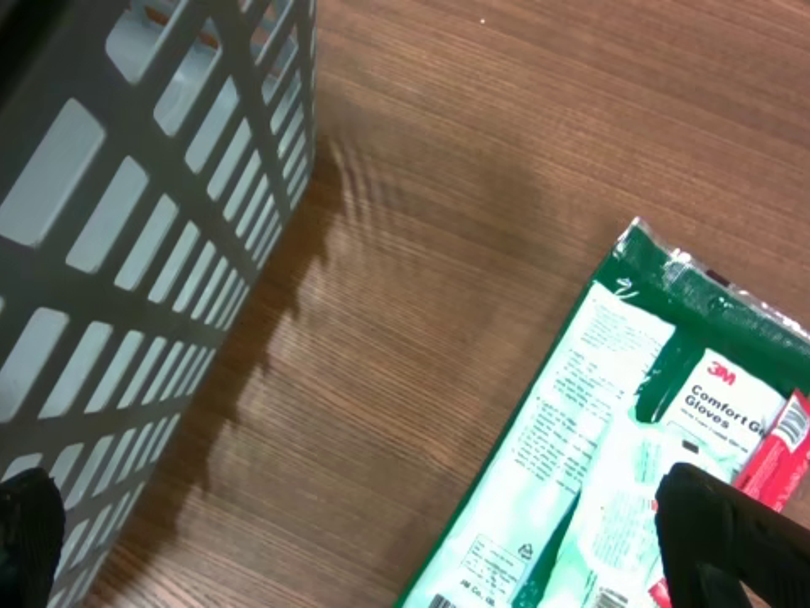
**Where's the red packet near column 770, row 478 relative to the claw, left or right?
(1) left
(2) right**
(2) right

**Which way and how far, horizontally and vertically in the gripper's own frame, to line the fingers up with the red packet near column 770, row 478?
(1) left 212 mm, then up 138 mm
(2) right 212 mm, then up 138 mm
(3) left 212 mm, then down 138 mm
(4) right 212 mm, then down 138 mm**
(4) right 212 mm, then down 138 mm

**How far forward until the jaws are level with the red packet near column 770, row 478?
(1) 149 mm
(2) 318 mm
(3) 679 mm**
(1) 149 mm

